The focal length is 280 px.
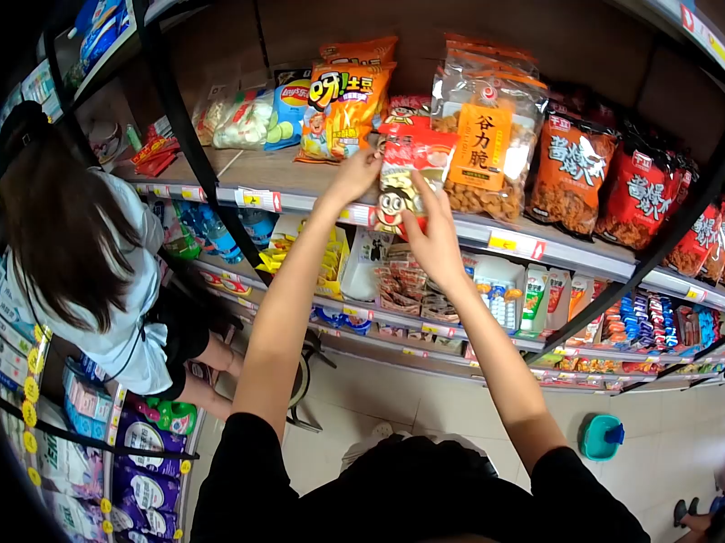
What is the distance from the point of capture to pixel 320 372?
1.389 m

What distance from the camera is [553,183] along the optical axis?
12.84 inches

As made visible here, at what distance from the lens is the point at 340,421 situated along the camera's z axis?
127.3 centimetres

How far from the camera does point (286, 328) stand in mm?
289

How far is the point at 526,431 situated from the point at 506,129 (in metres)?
0.409

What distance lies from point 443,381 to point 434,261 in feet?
4.013

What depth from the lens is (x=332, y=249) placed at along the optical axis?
70.7cm

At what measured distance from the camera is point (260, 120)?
0.543 meters

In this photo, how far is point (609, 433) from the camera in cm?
90.9

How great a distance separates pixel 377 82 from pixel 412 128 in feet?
0.482

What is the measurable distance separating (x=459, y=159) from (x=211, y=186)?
0.509 m

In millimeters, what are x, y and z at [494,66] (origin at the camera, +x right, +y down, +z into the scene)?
(213, -353, 336)

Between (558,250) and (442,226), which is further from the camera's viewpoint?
(558,250)

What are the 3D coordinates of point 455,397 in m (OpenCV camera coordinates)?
(0.467, 0.661, 1.274)

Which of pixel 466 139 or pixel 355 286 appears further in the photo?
pixel 355 286

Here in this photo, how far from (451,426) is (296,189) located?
50.36 inches

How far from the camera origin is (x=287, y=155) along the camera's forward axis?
562 mm

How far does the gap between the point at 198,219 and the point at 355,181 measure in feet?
2.477

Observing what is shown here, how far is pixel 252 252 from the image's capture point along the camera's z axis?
0.738 metres

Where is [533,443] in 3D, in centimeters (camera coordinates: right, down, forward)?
(19.3, 20.7, 23.3)

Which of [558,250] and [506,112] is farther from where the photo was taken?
[558,250]
